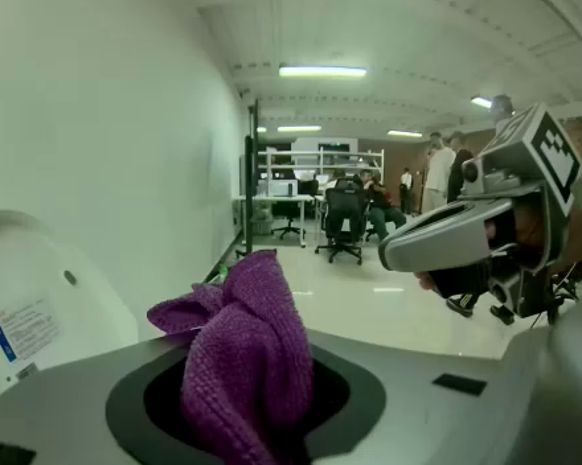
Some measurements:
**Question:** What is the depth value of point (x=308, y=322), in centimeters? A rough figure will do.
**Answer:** roughly 152 centimeters

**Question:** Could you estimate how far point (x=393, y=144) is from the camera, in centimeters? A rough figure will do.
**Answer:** roughly 536 centimeters

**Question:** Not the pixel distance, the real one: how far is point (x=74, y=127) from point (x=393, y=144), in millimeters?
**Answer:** roughly 6567 millimeters

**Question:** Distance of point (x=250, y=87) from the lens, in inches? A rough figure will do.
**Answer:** roughly 134 inches

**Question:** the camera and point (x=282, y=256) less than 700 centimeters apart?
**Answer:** yep

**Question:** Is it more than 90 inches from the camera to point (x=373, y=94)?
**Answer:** yep

